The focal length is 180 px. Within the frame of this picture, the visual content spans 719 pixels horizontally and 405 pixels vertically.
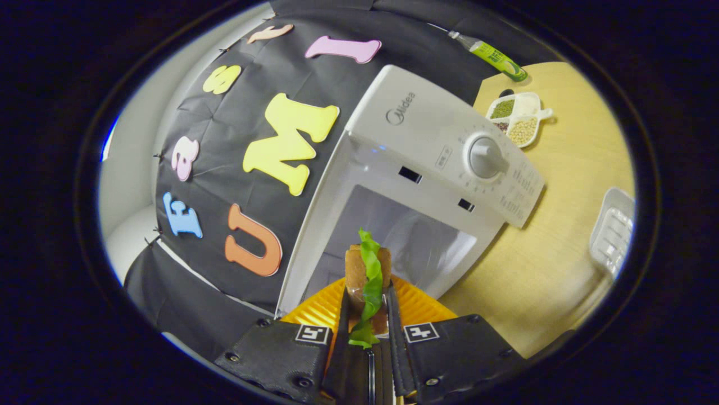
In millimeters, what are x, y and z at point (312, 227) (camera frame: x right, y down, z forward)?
(-48, 22, 167)

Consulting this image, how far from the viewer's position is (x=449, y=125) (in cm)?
12.0

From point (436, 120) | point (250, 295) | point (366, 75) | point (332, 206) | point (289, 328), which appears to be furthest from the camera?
point (250, 295)

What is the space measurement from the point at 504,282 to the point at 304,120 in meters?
0.705

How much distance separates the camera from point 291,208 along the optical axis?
62.5cm

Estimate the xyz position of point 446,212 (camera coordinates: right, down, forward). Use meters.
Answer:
(0.093, 0.007, 0.183)

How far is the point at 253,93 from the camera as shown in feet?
1.556

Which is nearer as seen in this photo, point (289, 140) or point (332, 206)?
point (332, 206)

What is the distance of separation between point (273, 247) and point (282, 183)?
0.307m

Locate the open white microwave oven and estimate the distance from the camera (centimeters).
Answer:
[432,169], 13.8 centimeters

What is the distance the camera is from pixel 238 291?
0.766m

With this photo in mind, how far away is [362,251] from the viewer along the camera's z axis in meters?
0.126

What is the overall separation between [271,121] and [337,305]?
69.2 cm

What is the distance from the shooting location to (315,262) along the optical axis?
18.4 cm

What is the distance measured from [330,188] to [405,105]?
100 mm

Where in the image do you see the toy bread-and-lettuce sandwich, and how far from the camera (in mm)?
[368,275], 114 mm

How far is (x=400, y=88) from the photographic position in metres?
0.106

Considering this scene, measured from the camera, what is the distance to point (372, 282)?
0.110m

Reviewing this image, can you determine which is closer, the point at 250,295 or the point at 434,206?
the point at 434,206
